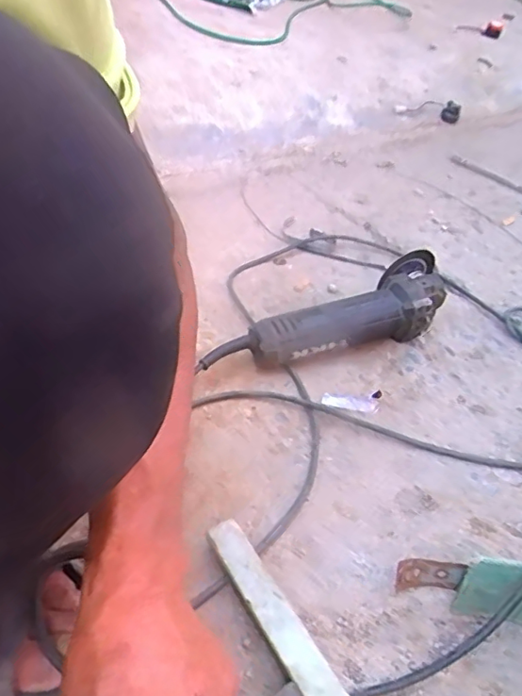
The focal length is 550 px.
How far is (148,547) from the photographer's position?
1.021ft

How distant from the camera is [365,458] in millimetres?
560

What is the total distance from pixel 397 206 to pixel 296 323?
0.566 meters

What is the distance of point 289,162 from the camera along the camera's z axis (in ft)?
4.073

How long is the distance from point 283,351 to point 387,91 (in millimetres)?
1271

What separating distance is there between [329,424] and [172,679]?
0.347 m

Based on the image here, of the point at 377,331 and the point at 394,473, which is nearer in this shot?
the point at 394,473

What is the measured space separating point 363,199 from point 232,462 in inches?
28.95

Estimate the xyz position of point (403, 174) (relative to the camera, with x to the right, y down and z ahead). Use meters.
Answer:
(0.317, -0.384, 1.229)

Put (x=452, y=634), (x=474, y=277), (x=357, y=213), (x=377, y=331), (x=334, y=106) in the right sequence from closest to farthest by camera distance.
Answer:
1. (x=452, y=634)
2. (x=377, y=331)
3. (x=474, y=277)
4. (x=357, y=213)
5. (x=334, y=106)

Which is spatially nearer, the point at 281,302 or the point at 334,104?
the point at 281,302

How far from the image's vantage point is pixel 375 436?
583mm

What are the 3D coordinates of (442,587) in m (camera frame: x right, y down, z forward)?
(0.145, 0.190, 0.441)

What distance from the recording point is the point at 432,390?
2.132ft

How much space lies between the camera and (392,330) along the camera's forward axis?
0.688 meters

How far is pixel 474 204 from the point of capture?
1134 mm

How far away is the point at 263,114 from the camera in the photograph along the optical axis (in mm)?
1386

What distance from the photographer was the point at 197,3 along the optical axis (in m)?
1.874

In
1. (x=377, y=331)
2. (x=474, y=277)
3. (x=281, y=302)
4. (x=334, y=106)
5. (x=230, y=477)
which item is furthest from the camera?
(x=334, y=106)

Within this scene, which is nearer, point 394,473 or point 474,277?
point 394,473

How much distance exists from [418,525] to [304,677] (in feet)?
0.594

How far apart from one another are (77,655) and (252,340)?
403 mm

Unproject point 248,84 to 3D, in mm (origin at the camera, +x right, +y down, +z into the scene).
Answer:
(-33, -683, 1436)
